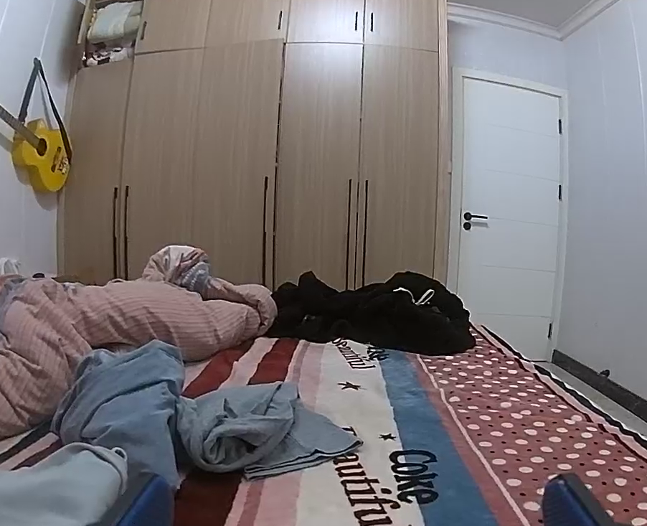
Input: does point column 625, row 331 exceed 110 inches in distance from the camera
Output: No.
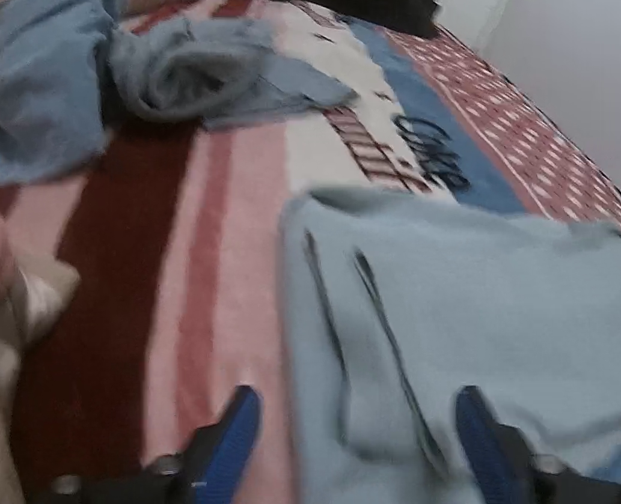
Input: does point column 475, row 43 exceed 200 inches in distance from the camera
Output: No.
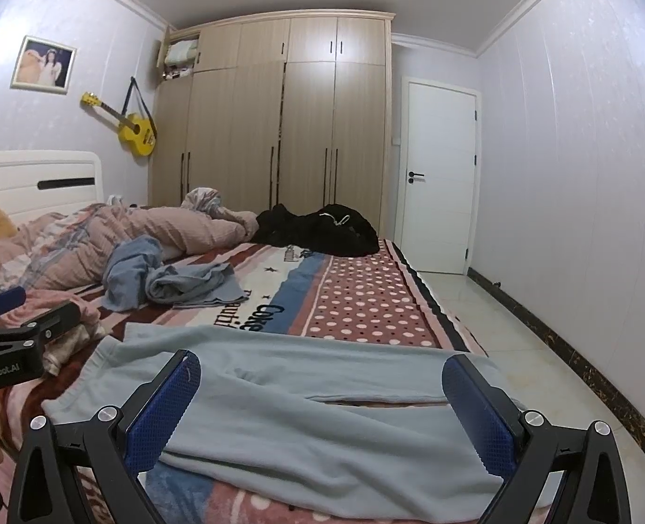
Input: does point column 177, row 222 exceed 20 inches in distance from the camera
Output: Yes.
